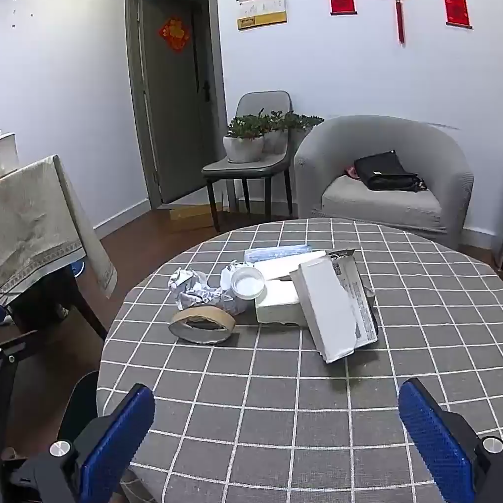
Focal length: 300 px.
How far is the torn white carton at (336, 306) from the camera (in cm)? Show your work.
True size ≈ 7.2 cm
Opposite edges: (320, 258), (352, 352)
Size in the image = √((352 - 320)² + (352 - 258)²) = 99 px
Distance from the camera = focal length × true size / size in the image = 300 × 7.2 / 99 = 21.8 cm
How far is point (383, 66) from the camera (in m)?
1.187
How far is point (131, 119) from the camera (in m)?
1.924
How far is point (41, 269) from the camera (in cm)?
60.5
